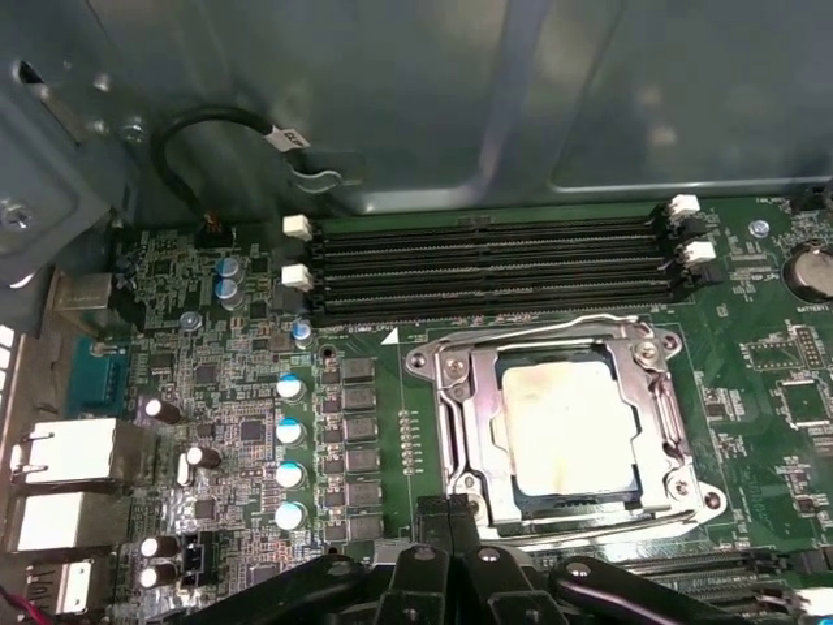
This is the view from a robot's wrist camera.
Would the part of the silver cpu cover seen at (x=565, y=443) survive a crop that discards the right half of the image?
a. no
b. yes
Answer: a.
Is the silver cpu cover seen at (x=565, y=443) closest to the right or left edge of the photo?
a. right
b. left
Answer: a.
